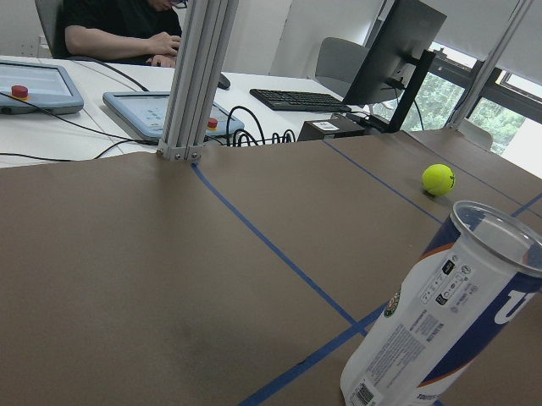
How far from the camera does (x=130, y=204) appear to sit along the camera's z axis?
50.7 centimetres

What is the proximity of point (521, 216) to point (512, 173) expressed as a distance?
0.363 meters

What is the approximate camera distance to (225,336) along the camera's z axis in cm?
38.8

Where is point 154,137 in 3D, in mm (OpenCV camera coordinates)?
(-247, -144, 837)

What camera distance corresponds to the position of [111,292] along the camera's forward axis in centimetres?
38.7

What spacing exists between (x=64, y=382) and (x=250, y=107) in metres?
1.060

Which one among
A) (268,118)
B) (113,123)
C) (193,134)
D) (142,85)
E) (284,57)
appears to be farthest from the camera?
(284,57)

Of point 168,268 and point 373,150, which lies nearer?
point 168,268

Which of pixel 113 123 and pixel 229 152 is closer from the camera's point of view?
pixel 229 152

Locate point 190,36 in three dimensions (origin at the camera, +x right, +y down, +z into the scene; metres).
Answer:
(-0.108, -0.226, 0.526)

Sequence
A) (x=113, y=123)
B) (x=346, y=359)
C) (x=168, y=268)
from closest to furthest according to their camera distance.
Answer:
(x=346, y=359) < (x=168, y=268) < (x=113, y=123)

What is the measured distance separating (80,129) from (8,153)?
165mm

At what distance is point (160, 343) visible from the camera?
0.358 meters

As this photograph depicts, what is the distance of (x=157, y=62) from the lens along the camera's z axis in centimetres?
143.4

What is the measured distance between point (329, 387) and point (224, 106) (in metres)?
0.966

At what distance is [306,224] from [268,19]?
2.105 meters

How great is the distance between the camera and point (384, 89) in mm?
1276

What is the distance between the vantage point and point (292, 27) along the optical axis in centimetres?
235.4

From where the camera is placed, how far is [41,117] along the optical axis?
0.801 metres

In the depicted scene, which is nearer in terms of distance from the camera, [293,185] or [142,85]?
[293,185]

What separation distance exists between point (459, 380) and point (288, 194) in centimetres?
35.8

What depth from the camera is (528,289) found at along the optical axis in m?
0.248

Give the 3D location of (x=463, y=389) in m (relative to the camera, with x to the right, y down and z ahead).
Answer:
(0.211, 0.202, 0.427)
